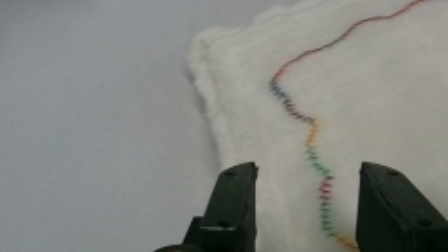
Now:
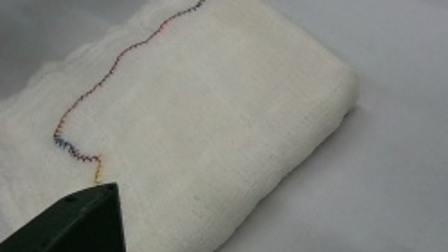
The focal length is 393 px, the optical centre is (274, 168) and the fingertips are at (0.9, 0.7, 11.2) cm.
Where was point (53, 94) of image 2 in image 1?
[277, 39]
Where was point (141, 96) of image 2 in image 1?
[372, 74]
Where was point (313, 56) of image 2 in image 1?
out of view
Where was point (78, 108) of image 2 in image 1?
[301, 63]
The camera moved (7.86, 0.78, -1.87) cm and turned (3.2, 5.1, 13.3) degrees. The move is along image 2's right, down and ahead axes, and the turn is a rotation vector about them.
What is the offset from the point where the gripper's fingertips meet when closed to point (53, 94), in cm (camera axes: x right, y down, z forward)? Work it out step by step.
In image 1: (277, 39)
Lens distortion: small
With the camera's turn undone = (277, 39) rotated by (-3.2, -5.1, -13.3) degrees = (215, 69)
Disparity in x = 215 − 53 = 162 px
Pixels from centre = 215 − 274 = -59 px
Depth = (focal length × move right − pixels from centre × move ahead) / disparity = (393 × 7.86 − (-59) × (-1.87)) / 162 = (3088.98 − 110.33) / 162 = 2978.65 / 162 = 18.4 cm
Right of the camera ≈ -10.5 cm
Down from the camera ≈ -3.5 cm
From the fingertips = (right, down, depth) − fingertips = (-10.5, -3.5, 18.4) − (0.9, 0.7, 11.2) = (-11.4, -4.2, 7.2) cm
Between the fingers? no
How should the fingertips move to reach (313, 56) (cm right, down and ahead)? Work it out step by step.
In image 1: out of view, so can't triangulate
Estimated depth ≈ 15.9 cm
Right of the camera = (x − centre x) × depth / focal length = (313 − 274) × 15.9 / 393 = 1.6 cm
Down from the camera = (y − centre y) × depth / focal length = (56 − 168) × 15.9 / 393 = -4.5 cm
From the fingertips = (right, down, depth) − fingertips = (1.6, -4.5, 15.9) − (0.9, 0.7, 11.2) = (0.7, -5.2, 4.7) cm
Between the fingers? no
